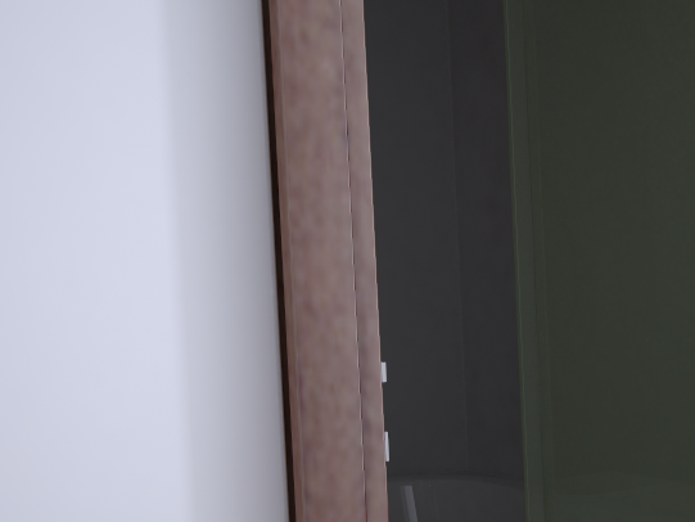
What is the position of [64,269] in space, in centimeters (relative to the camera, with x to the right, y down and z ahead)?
(-22, 1, 89)

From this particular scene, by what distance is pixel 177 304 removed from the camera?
93cm

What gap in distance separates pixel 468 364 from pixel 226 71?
3284 millimetres

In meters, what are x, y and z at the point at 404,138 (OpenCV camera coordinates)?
(0.20, -0.44, 4.10)

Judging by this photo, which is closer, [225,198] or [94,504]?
[94,504]

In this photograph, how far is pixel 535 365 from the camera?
2140 millimetres

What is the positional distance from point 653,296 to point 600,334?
153 millimetres

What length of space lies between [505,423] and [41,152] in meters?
3.23

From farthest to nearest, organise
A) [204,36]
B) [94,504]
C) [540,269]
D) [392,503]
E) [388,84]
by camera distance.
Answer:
1. [388,84]
2. [392,503]
3. [540,269]
4. [204,36]
5. [94,504]

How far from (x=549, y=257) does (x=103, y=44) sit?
51.9 inches

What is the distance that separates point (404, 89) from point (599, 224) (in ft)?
7.30

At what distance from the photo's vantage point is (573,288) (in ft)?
6.67

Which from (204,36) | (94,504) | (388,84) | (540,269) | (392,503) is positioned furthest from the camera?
(388,84)

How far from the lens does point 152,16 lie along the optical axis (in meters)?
0.93

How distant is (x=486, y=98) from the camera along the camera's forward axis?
13.1 feet

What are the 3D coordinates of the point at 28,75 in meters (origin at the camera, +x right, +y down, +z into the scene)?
(-0.24, -0.14, 0.89)

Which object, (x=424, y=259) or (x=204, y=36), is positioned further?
(x=424, y=259)

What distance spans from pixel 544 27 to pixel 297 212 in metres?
1.29

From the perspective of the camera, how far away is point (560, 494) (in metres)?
2.08

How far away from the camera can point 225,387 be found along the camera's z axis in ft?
3.11

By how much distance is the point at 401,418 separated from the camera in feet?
13.3

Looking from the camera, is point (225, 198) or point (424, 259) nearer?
point (225, 198)

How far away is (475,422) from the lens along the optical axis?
4.12 meters
